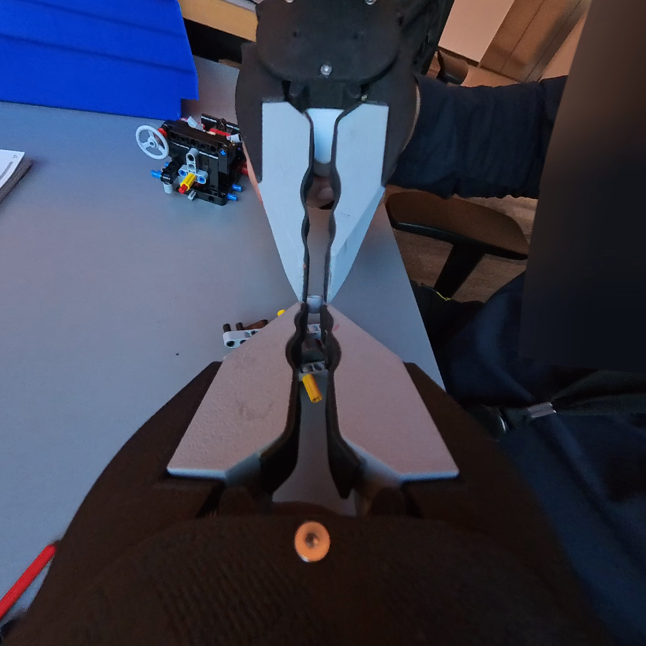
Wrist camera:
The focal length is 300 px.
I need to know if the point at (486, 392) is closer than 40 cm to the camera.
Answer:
yes
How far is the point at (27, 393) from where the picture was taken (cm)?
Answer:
14.8 cm
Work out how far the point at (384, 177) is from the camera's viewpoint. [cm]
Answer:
15.2 cm
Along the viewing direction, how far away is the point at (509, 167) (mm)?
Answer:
309 mm
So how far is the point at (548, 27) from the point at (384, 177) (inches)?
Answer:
268.9 in
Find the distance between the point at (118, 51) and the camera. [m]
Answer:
0.275 m
